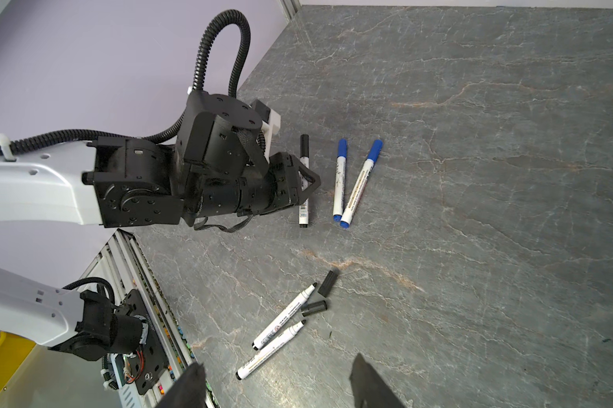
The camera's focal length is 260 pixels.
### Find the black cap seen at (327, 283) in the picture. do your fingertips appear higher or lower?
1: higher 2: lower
2

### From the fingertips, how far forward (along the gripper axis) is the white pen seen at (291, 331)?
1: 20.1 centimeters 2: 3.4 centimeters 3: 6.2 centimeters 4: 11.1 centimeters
1

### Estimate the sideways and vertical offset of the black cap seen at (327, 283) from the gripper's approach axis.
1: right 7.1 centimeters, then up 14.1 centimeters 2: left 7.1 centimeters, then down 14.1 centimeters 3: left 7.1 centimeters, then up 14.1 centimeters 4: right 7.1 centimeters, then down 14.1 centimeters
4

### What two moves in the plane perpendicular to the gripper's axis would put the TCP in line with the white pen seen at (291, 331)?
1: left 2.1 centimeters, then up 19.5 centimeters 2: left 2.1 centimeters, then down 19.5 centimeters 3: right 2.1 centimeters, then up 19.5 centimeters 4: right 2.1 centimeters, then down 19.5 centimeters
4

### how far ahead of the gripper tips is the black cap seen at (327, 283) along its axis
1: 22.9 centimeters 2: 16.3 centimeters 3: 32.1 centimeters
1

